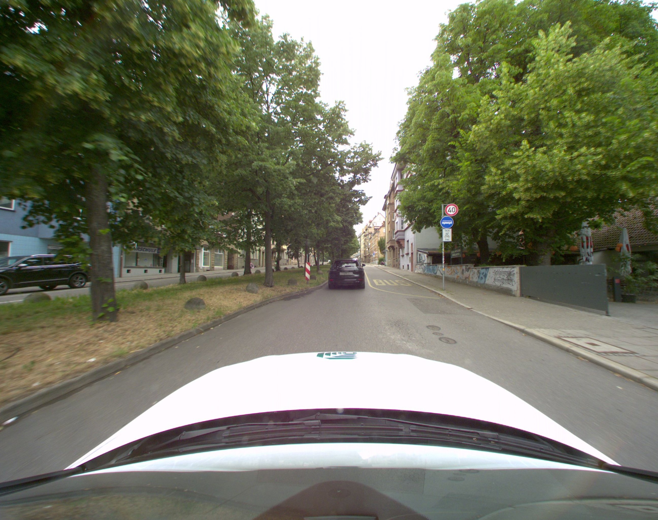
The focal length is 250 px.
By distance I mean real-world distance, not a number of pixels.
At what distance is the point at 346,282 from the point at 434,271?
1145cm

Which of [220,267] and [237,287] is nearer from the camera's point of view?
[237,287]

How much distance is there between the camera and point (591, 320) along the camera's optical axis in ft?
19.0

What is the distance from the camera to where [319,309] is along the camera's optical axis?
764 centimetres

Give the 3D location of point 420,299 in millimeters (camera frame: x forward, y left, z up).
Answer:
(9689, -3422, -1593)

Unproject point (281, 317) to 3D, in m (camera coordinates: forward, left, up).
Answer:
(6.74, 1.44, -1.59)

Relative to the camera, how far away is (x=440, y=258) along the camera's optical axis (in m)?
23.6

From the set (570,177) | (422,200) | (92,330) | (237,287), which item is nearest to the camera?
(92,330)

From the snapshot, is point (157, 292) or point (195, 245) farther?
point (157, 292)

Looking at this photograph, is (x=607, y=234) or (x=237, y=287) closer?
(x=237, y=287)

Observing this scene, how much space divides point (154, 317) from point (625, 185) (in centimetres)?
1320

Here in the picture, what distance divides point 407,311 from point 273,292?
18.4ft

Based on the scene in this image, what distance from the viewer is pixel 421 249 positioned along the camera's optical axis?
25752mm

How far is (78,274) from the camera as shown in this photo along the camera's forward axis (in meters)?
12.5

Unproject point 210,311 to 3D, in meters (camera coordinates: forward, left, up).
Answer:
(6.46, 3.23, -1.36)

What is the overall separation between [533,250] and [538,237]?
1570 mm

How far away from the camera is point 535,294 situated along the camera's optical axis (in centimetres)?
876

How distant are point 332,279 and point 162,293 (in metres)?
7.05

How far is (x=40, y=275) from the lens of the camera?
10.8 m

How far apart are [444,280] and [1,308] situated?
18695 millimetres

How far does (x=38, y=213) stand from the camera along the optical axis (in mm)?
4508

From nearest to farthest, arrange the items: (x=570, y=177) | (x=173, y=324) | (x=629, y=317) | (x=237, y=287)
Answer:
(x=173, y=324)
(x=629, y=317)
(x=570, y=177)
(x=237, y=287)

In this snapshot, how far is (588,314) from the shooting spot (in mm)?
6339
